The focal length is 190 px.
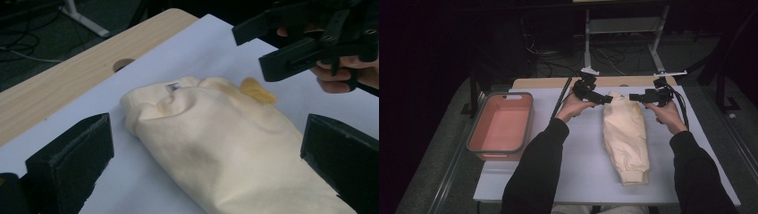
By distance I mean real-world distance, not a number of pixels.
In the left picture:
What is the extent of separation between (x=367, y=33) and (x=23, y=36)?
1.691m

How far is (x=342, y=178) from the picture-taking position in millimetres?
70

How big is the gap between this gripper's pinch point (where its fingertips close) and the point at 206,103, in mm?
95

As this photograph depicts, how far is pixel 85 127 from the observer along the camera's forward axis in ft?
0.227

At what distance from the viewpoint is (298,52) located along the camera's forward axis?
143 millimetres

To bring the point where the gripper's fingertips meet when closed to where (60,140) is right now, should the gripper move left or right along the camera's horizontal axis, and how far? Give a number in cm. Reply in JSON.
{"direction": "left", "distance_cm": 5.0}

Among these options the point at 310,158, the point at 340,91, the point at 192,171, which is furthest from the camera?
the point at 340,91

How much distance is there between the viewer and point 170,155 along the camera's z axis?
0.192 m

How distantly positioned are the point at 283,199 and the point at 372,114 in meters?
0.285

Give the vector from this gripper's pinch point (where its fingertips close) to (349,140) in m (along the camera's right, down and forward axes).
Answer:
(0.046, 0.004, -0.047)

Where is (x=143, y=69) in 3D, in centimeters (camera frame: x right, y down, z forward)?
(-7.5, -6.2, 31.6)

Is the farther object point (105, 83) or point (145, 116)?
point (105, 83)

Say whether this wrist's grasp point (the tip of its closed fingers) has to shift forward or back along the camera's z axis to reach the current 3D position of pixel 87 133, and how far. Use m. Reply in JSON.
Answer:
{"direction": "back", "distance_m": 0.047}

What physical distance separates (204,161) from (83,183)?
5.23 inches

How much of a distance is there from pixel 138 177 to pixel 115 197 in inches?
1.15

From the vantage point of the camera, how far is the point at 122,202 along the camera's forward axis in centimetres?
19.6

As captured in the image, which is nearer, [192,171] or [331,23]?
[331,23]

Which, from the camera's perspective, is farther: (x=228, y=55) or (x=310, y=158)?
(x=228, y=55)

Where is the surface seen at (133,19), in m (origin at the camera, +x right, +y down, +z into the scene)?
(-0.386, -0.603, 1.333)

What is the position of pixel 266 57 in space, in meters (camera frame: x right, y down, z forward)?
(0.059, -0.038, 0.148)

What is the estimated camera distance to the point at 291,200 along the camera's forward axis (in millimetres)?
193

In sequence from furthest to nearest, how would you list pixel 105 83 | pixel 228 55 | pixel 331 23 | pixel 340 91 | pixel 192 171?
pixel 228 55 → pixel 105 83 → pixel 340 91 → pixel 192 171 → pixel 331 23

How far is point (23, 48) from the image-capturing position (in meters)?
1.192

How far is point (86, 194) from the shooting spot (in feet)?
0.217

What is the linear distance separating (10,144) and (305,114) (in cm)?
40.0

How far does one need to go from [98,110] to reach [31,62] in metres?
1.230

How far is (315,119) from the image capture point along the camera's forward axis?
7.9 cm
